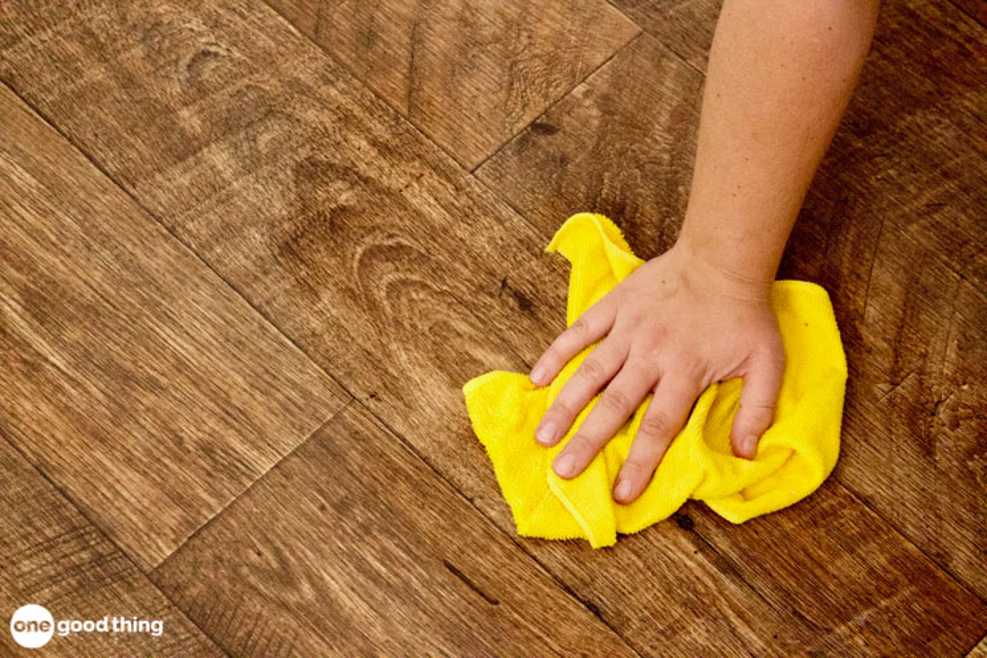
**Question:** The yellow microfiber cloth near (698, 438) is how far from the camera, in centimeters?
**Answer:** Estimated at 109.4 cm.

